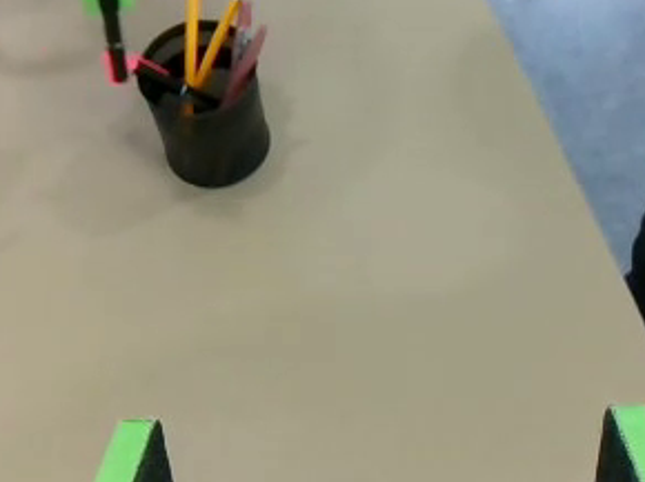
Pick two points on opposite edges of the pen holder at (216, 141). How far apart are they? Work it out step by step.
True size ~ 7.3 cm
Opposite edges: (157, 123), (257, 84)
Size in pixels = sqrt((257 - 157)**2 + (123 - 84)**2) = 107 px
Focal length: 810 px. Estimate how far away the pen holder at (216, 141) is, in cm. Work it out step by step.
Distance from the camera = focal length * true size / size in pixels = 810 * 7.3 / 107 = 55.3 cm
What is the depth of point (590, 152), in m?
1.736
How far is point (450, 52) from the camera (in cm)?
66.1
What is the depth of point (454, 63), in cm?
65.4
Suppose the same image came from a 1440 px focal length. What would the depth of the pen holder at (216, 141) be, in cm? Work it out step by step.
Distance from the camera = focal length * true size / size in pixels = 1440 * 7.3 / 107 = 98.2 cm
